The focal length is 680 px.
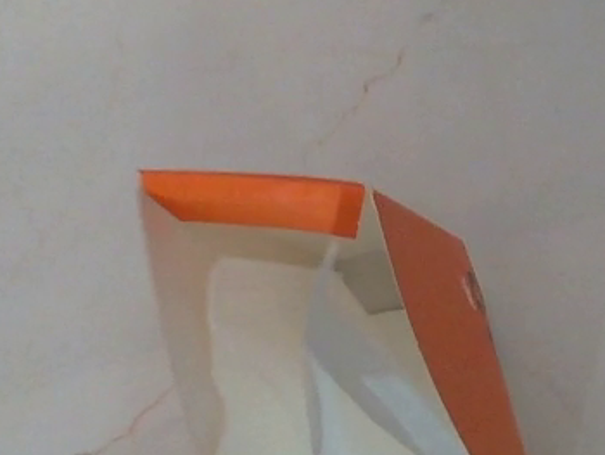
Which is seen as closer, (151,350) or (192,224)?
(192,224)

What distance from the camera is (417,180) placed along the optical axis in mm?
267

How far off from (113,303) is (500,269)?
15.6 centimetres

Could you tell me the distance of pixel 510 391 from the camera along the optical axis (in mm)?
244

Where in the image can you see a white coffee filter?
(261, 358)

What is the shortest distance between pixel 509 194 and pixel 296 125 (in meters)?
0.089

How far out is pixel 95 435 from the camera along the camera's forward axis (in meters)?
0.270

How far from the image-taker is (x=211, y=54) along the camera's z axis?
29.5 centimetres

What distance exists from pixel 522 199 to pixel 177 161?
0.140m

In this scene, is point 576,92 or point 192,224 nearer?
point 192,224

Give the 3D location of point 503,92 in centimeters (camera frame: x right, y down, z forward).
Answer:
(7.8, -5.2, 26.7)

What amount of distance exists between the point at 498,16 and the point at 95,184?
180mm

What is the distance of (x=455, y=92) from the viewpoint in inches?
10.67

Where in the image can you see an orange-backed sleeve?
(450, 334)

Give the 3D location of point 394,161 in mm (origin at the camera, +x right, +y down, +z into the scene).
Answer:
(36, -26, 270)

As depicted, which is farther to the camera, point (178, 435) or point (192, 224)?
point (178, 435)

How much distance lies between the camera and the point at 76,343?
0.279 m

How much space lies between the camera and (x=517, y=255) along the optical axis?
0.253 metres

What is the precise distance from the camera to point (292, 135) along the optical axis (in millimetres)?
280
